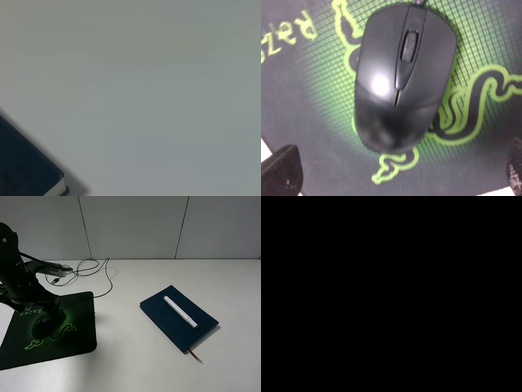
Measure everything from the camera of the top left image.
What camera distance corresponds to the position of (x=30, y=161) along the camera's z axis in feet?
1.38

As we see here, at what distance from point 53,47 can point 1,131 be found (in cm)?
10.7

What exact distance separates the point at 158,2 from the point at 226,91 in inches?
4.77

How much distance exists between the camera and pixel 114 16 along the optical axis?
534 mm

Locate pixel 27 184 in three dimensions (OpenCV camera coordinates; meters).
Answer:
(-0.070, 0.059, 0.410)

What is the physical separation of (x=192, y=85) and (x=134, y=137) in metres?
0.07

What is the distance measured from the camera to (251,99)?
461 mm

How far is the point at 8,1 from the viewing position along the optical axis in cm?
55.8

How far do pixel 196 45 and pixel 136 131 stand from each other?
102 mm

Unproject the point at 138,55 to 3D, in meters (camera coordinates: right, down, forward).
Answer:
(0.007, -0.037, 0.502)

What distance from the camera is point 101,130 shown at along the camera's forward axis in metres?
0.46

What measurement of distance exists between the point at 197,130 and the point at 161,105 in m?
0.04

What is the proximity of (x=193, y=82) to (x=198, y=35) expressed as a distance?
0.06 meters

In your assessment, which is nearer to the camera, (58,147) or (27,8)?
(58,147)

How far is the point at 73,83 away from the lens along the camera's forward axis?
0.49m

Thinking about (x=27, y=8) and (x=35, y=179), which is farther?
(x=27, y=8)

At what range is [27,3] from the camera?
0.55 meters

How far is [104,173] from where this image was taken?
43.2cm

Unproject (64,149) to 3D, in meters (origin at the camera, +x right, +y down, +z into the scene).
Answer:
(-0.049, 0.039, 0.448)

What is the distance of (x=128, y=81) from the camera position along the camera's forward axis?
485mm
